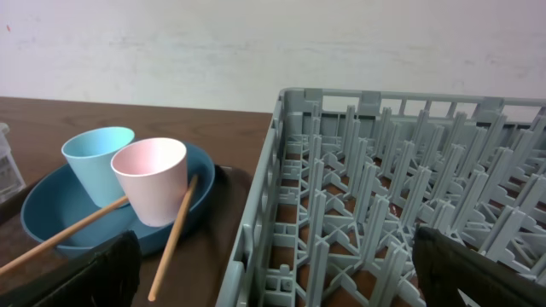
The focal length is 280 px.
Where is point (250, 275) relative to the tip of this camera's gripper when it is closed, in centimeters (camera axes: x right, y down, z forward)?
(-1.4, 5.3, 10.3)

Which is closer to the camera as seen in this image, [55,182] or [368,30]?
[55,182]

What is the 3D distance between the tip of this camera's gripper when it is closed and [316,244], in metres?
0.112

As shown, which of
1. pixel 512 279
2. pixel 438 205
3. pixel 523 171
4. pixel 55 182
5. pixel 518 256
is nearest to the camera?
pixel 512 279

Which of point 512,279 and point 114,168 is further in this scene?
point 114,168

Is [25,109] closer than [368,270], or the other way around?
[368,270]

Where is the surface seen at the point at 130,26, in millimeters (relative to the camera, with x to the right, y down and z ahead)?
(-291, -264, 574)

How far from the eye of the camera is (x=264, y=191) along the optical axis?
0.815 ft

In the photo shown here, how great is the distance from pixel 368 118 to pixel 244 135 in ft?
0.743

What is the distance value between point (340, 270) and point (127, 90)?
0.620 meters

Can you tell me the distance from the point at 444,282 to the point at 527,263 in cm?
29.2

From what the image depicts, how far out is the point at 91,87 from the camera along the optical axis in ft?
2.163

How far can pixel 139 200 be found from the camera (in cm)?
29.0

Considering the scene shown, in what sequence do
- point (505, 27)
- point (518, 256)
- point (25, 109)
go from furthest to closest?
point (25, 109)
point (505, 27)
point (518, 256)

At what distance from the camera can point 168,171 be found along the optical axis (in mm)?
278

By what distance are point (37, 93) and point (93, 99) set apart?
6.06 inches

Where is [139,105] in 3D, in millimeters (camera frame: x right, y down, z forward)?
(-314, -113, 662)

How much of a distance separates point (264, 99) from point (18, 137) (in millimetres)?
482

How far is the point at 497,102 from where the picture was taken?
1.399 ft

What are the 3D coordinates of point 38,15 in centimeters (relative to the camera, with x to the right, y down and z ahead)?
(-49.6, -29.3, 58.8)

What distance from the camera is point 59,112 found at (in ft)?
2.048

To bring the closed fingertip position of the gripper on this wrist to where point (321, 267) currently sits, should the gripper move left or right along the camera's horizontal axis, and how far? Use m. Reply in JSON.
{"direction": "right", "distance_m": 0.038}

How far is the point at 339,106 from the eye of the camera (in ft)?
1.593

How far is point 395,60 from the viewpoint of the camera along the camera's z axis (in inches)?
21.13

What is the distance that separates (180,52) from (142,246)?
0.451 metres

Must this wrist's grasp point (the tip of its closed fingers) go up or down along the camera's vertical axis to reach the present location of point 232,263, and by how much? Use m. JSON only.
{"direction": "down", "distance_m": 0.034}

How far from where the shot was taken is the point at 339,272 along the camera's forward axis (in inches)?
10.05
